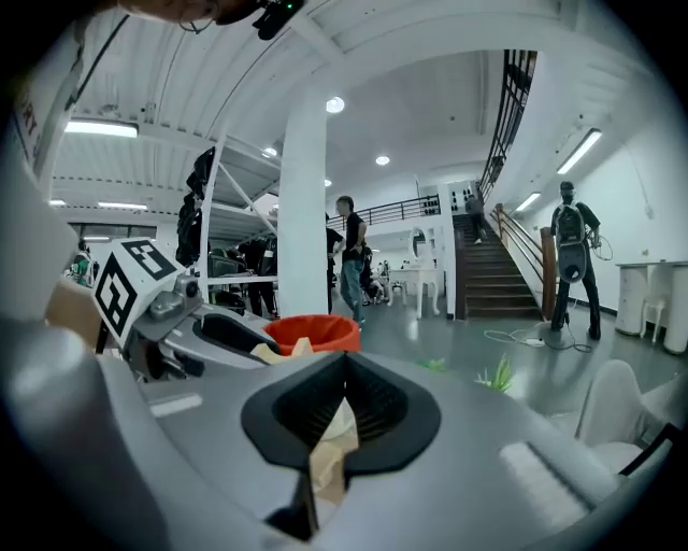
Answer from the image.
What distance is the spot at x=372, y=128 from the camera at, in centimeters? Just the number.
421
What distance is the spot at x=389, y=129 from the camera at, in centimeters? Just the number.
422
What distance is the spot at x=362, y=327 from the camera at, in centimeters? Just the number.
220
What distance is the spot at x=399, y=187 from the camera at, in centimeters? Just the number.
634
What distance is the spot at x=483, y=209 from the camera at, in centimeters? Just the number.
418
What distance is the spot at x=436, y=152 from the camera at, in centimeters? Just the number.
485
